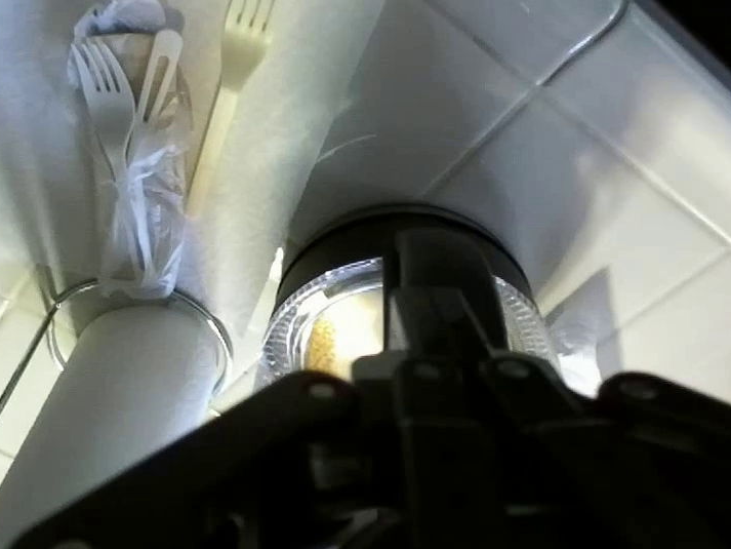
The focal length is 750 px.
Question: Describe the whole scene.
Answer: A black gripper reaches over a clear, ridged item lit from within the shadows, on a white tiled surface. To the left are pale plastic cutlery, some of it in crinkled clear wrapping, and a white roll with a metal wire ring around it. Strong light and dark shadows fall across the tiles.

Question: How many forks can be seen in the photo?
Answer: Two forks

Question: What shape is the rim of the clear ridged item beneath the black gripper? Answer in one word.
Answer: Round

Question: Could you estimate how far the spot at (333, 327) is from the camera? Round it. Use a full sentence.
Answer: The picture puts the spot at (333, 327) at a depth of 40 centimetres.

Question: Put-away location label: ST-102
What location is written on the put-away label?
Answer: ST-102

